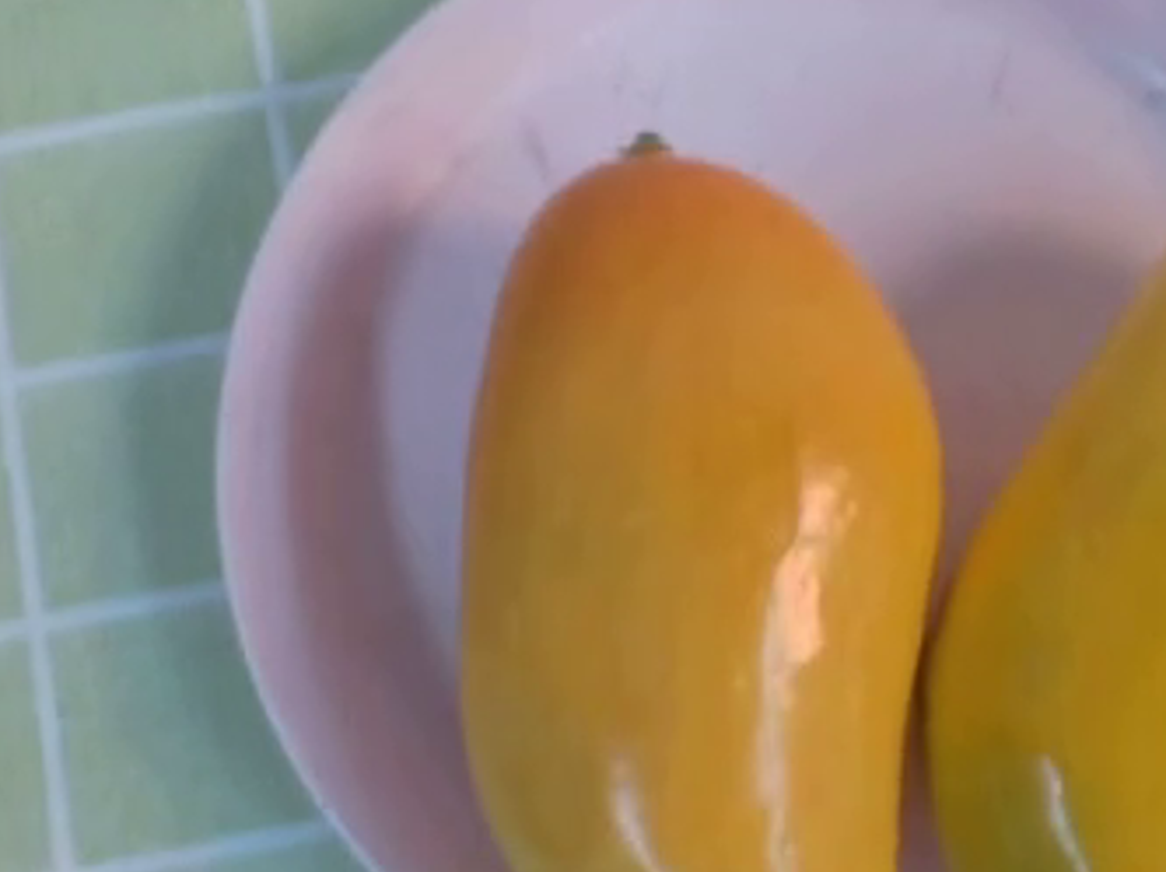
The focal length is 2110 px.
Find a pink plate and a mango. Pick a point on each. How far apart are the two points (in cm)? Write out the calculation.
Pink plate: pixel (989, 82), depth ≈ 34.2 cm
Mango: pixel (709, 478), depth ≈ 26.9 cm
Difference across the image ≈ 7.5 cm
Depth difference = 34.2 - 26.9 = 7.3 cm
Straight-line distance = sqrt(difference across the image^2 + depth difference^2) = sqrt(7.5^2 + 7.3^2) = 10.5 cm
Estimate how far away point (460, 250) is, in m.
0.34
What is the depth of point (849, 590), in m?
0.28
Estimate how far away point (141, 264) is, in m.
0.34
